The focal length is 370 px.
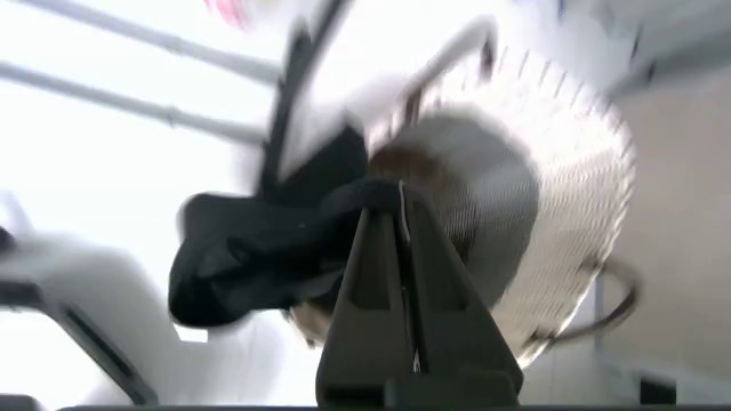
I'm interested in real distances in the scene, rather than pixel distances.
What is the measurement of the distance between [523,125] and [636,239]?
69.5 centimetres

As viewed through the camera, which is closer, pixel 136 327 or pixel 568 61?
pixel 136 327

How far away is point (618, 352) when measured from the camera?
1011mm

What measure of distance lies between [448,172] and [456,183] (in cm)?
2.9

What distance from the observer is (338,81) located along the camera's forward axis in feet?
2.733

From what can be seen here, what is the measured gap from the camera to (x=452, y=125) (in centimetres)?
62.8

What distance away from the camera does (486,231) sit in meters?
0.709

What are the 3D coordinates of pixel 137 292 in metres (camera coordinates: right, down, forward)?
(-0.397, 0.153, 0.655)

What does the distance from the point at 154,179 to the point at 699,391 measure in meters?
1.394

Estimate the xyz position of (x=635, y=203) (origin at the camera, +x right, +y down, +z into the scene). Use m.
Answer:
(0.769, -0.008, 1.032)

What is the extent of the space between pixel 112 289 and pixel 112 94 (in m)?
0.348

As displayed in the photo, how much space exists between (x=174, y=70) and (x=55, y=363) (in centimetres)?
54.7

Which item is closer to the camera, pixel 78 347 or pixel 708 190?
pixel 78 347

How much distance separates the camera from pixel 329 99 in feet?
2.692

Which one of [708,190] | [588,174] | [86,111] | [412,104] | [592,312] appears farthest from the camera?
[592,312]

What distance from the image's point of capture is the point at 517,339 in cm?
42.2

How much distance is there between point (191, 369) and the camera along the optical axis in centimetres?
67.6

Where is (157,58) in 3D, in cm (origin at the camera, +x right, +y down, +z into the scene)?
(-38.6, -27.9, 69.8)

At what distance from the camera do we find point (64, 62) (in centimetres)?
64.4

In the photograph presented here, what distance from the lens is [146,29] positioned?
2.278 feet

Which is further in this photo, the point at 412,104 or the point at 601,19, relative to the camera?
the point at 601,19

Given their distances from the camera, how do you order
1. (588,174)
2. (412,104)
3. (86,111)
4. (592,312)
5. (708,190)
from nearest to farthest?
(412,104), (588,174), (86,111), (708,190), (592,312)

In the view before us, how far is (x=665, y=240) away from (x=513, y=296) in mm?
722
